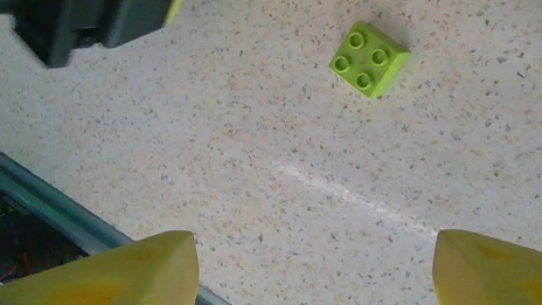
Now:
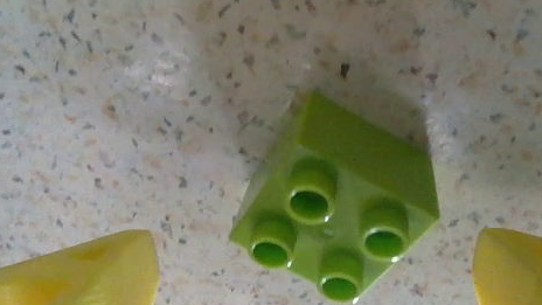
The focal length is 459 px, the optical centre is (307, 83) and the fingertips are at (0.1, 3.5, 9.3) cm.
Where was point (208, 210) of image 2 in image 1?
[323, 80]
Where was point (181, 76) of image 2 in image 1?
[324, 17]
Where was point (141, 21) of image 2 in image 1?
out of view
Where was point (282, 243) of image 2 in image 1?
[344, 58]
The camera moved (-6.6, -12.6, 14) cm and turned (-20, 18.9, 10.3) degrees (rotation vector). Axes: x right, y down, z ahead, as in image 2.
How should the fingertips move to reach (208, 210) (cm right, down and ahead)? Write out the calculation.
In image 1: (323, 80)
Lens distortion: small
Without the rotation = (323, 80) rotated by (20, -18.9, -10.3) degrees = (146, -81)
Shift in y = -81 - 210 = -291 px
Pixels from centre = -81 - 83 = -164 px
Depth = (focal length × move down - pixels from centre × move ahead) / shift = (459 × (-12.6) - (-164) × 14) / (-291) = (-5783.4 - (-2296)) / (-291) = -3487.4 / (-291) = 12.0 cm
Right of the camera = (x - centre x) × depth / focal length = (208 - 307) × 12.0 / 459 = -2.6 cm
Down from the camera = (y - centre y) × depth / focal length = (210 - 83) × 12.0 / 459 = 3.3 cm
From the fingertips = (right, down, depth) - fingertips = (-2.6, 3.3, 12.0) - (0.1, 3.5, 9.3) = (-2.7, -0.2, 2.7) cm
Would closing now pinch that exact spot? no
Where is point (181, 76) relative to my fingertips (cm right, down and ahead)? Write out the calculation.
In image 1: (324, 17)
Lens distortion: small
Without the rotation = (324, 17) rotated by (20, -18.9, -10.3) degrees = (129, -159)
Shift in y = -159 - 76 = -235 px
Pixels from centre = -159 - 83 = -242 px
Depth = (focal length × move down - pixels from centre × move ahead) / shift = (459 × (-12.6) - (-242) × 14) / (-235) = (-5783.4 - (-3388)) / (-235) = -2395.4 / (-235) = 10.2 cm
Right of the camera = (x - centre x) × depth / focal length = (181 - 307) × 10.2 / 459 = -2.8 cm
Down from the camera = (y - centre y) × depth / focal length = (76 - 83) × 10.2 / 459 = -0.2 cm
From the fingertips = (right, down, depth) - fingertips = (-2.8, -0.2, 10.2) - (0.1, 3.5, 9.3) = (-2.9, -3.7, 0.9) cm
Would closing now pinch that exact spot? no
